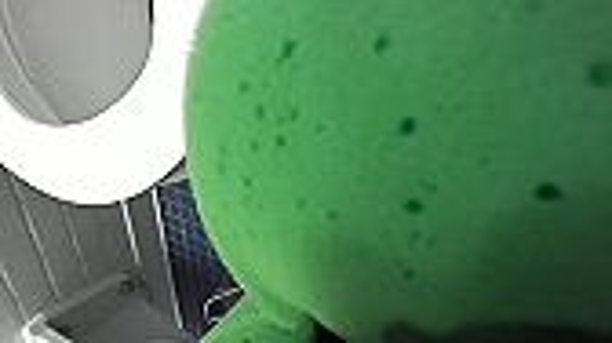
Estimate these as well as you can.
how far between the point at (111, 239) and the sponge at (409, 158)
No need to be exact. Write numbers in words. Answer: Forty-four inches.
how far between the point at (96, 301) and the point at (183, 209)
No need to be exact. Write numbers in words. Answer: Fourteen inches.
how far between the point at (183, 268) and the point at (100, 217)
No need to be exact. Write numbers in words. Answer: Fourteen inches.
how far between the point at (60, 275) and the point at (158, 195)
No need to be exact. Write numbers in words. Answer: Fourteen inches.
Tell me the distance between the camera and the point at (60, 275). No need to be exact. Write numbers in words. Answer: Thirty-four inches.
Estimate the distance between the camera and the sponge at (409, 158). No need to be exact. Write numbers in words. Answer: Two inches.
